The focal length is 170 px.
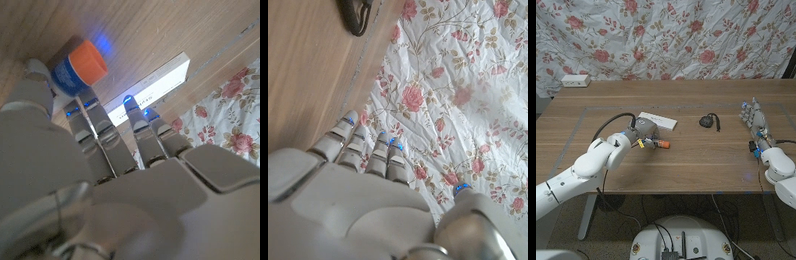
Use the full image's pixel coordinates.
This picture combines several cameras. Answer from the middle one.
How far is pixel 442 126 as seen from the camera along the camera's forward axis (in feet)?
1.95

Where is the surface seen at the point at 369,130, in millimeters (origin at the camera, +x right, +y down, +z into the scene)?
(-100, 3, 579)

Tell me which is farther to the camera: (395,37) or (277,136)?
(395,37)

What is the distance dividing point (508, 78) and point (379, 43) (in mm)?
456

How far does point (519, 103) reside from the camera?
0.60m

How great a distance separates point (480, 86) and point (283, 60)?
0.59 metres

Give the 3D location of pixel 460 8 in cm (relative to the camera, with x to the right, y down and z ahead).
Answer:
(19.8, -36.0, 55.1)

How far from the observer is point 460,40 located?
1.846 feet

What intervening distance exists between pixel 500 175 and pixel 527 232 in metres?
0.25

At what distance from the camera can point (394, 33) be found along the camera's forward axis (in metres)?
0.56

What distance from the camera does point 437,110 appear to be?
59.2 centimetres

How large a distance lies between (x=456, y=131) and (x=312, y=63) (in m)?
0.53

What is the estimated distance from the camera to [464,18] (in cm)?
55.5

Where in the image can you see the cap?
(354, 9)

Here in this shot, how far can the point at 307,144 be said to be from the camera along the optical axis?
0.22 meters

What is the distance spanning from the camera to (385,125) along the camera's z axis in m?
0.58

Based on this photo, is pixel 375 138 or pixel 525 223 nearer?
pixel 375 138

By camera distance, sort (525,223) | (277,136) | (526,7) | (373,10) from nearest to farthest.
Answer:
(277,136), (373,10), (526,7), (525,223)
